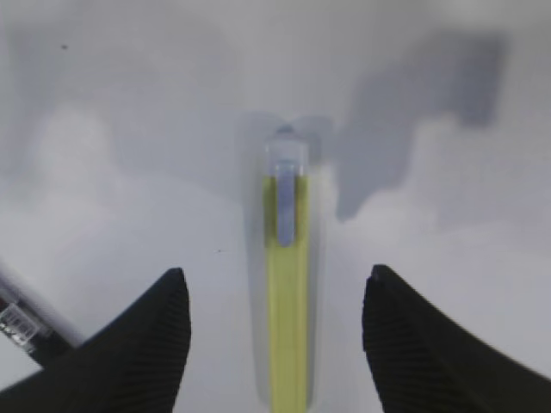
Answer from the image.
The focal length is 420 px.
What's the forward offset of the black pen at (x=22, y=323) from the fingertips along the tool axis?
1.4 inches
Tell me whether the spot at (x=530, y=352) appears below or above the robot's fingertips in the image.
below
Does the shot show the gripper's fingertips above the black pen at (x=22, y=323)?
yes
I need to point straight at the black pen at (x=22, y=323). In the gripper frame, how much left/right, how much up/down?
left by 3.9 inches and down by 1.7 inches
